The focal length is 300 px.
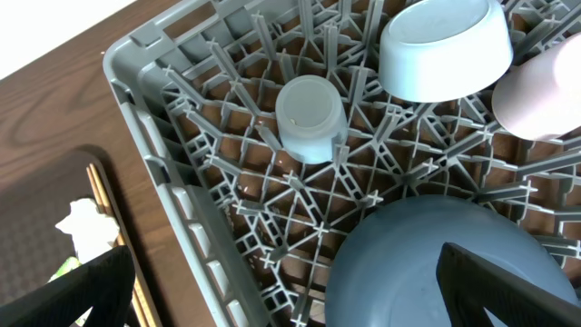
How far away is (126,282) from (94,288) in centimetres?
1.3

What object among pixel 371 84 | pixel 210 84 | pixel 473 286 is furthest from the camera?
pixel 210 84

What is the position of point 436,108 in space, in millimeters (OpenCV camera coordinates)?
(167, -61, 330)

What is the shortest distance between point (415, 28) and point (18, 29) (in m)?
0.501

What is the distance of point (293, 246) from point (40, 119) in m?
0.406

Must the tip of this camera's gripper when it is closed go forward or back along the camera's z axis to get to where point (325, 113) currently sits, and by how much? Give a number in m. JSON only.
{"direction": "forward", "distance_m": 0.152}

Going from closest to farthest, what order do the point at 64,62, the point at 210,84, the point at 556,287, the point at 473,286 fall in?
the point at 473,286
the point at 556,287
the point at 210,84
the point at 64,62

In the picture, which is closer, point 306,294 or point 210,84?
point 306,294

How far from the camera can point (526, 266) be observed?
0.209m

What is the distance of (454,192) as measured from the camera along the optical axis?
30.9cm

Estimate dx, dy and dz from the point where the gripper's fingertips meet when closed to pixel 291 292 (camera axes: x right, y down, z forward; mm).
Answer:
(4, 104, 219)

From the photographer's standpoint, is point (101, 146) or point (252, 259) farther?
point (101, 146)

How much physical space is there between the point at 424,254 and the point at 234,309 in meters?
0.167

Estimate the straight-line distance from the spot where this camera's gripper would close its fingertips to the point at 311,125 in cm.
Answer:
16.7

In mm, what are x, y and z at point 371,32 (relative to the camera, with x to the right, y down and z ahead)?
(94, -147, 330)

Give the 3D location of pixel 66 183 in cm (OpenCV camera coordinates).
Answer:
(-29.6, 2.9, 39.1)

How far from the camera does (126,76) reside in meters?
0.320

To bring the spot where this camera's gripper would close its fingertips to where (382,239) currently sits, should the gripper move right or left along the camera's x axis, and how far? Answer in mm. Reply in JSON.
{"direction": "right", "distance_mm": 75}

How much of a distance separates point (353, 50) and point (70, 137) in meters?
0.398

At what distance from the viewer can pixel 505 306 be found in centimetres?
6.6

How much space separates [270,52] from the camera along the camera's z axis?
349 millimetres

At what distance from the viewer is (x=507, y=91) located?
0.271 meters

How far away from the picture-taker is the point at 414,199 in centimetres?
26.3

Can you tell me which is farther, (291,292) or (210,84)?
(210,84)

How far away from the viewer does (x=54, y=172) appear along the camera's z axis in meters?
0.397

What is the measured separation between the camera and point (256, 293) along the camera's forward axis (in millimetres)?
311

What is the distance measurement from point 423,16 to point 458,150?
5.53 inches
